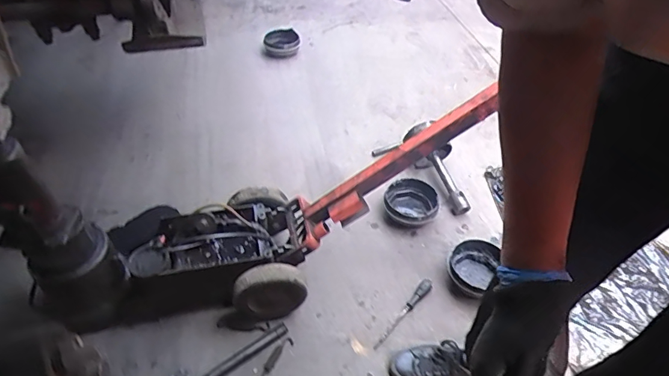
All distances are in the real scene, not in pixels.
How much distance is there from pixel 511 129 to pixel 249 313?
0.82m

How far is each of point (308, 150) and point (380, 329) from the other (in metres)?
0.71

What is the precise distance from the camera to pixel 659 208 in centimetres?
53.5

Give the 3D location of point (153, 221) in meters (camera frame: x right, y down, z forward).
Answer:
(-0.526, 0.098, 1.268)

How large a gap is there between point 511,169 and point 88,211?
1.25 meters

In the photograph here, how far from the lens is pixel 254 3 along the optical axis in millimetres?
2257

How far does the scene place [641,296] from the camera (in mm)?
1159

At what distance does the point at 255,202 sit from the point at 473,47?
1.43 meters

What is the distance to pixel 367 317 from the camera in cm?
109.0

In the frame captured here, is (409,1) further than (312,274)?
Yes

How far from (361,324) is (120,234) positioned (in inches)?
28.65

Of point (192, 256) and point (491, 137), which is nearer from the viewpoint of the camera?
point (192, 256)

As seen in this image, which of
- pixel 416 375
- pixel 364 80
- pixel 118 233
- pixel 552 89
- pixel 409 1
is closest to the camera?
pixel 552 89

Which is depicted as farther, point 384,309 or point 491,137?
point 491,137

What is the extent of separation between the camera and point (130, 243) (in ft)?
4.08

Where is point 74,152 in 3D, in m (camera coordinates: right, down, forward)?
(-0.806, -0.111, 1.354)

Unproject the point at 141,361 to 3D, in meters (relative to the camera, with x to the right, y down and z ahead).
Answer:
(-0.445, 0.401, 1.010)

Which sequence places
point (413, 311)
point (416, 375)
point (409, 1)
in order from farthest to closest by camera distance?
point (409, 1)
point (413, 311)
point (416, 375)

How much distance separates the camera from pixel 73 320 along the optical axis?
3.356 feet

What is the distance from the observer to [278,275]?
97.5cm

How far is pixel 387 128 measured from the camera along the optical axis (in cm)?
161.1

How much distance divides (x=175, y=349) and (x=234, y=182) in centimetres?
60.7

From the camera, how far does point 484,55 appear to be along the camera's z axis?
1.99 metres
